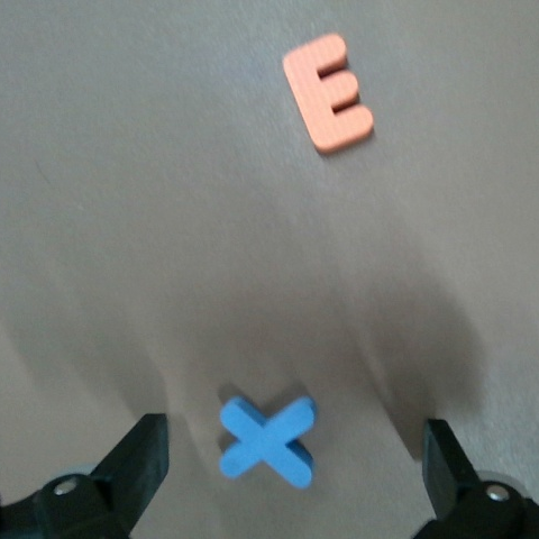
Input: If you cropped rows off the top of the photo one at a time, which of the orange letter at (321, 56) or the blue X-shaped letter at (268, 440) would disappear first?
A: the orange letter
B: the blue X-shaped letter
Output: A
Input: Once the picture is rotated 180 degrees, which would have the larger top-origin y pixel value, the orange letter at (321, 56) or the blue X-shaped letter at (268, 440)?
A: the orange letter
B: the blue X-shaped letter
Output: A
